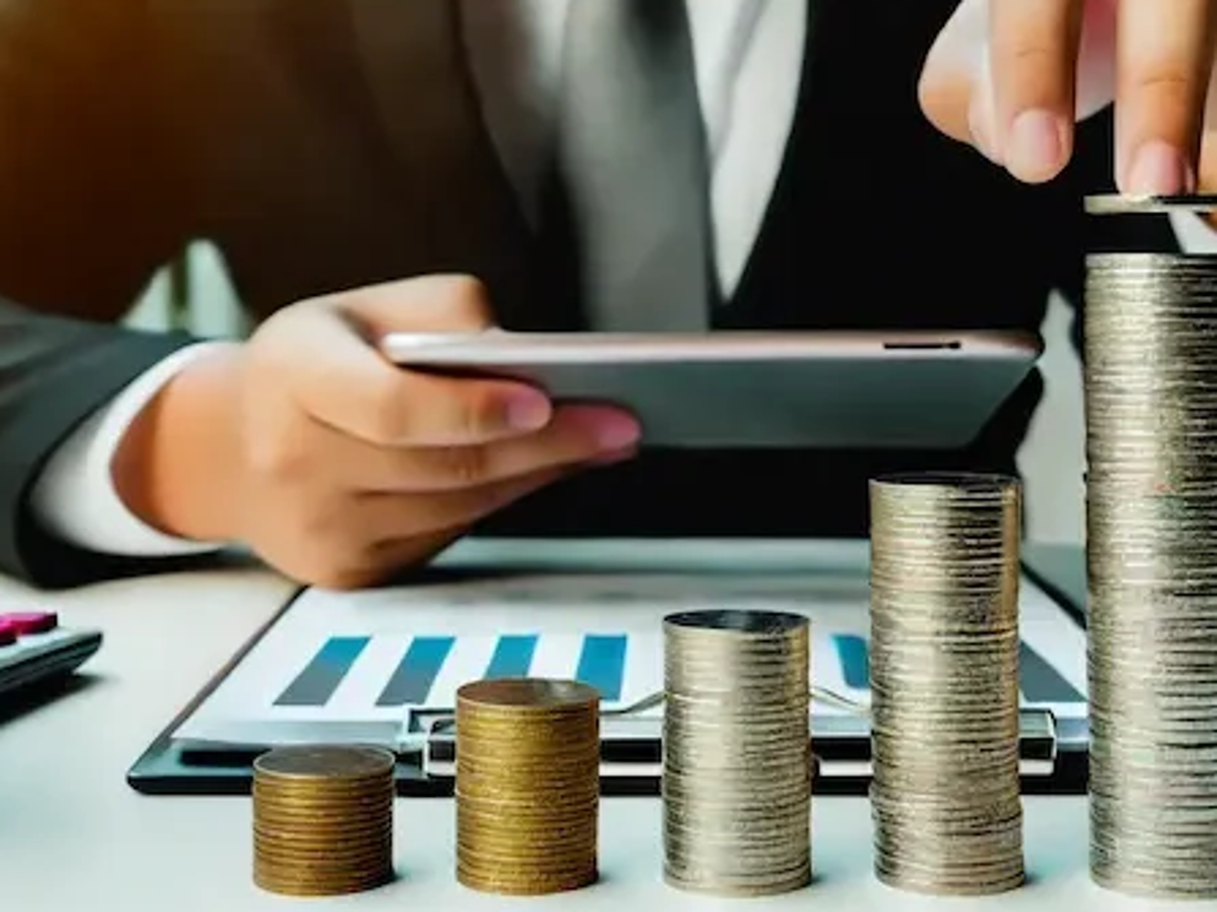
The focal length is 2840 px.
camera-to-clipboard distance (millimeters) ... 749
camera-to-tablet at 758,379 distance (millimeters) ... 909
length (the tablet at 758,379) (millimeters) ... 205
